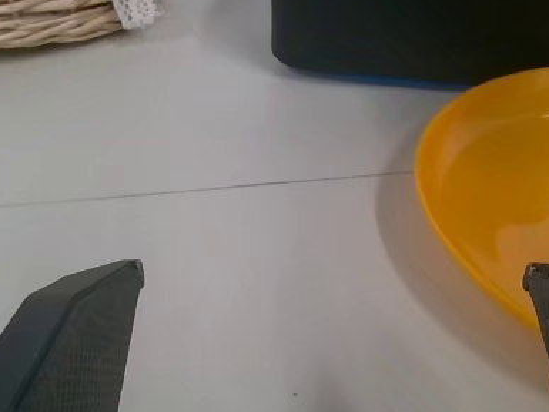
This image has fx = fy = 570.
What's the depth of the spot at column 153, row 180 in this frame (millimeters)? 255 mm
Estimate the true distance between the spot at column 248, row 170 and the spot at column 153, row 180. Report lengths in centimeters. 4 cm
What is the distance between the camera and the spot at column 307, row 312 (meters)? 0.19 m
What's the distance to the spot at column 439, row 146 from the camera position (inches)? 9 in
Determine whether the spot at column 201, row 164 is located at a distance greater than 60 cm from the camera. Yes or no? no
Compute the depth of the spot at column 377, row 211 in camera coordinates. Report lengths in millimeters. 230 mm
